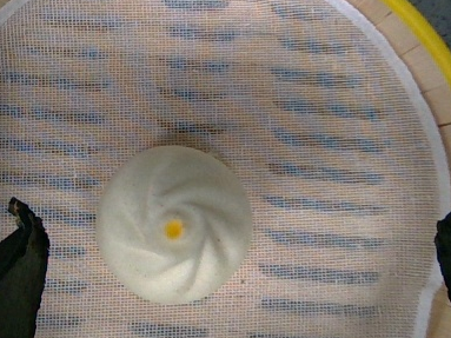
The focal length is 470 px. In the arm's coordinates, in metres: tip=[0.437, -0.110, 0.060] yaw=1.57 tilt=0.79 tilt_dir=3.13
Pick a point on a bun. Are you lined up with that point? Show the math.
Bun: pixel (173, 239)
Going straight down, the gripper lands at: (220, 237)
Gap right in the picture ≈ -0.015 m
Gap up in the picture ≈ -0.001 m
Picture right, in the arm's axes = (cos(yaw), sin(yaw)) = (cos(1.57), sin(1.57)) = (0.001, 1.000)
Picture up, in the arm's axes = (-sin(yaw), cos(yaw)) = (-1.000, 0.001)
Move = gap right × picture right + gap up × picture up = -0.015 × (0.001, 1.000) + (-0.001) × (-1.000, 0.001) = (0.001, -0.015) m
New position = tip + move = (0.437, -0.110) + (0.001, -0.015) = (0.438, -0.125) m
Length of the move = √(0.001² + (-0.015)²) = 0.015 m
Lined up (within 0.02 m)? 0.015 < 0.02, so yes
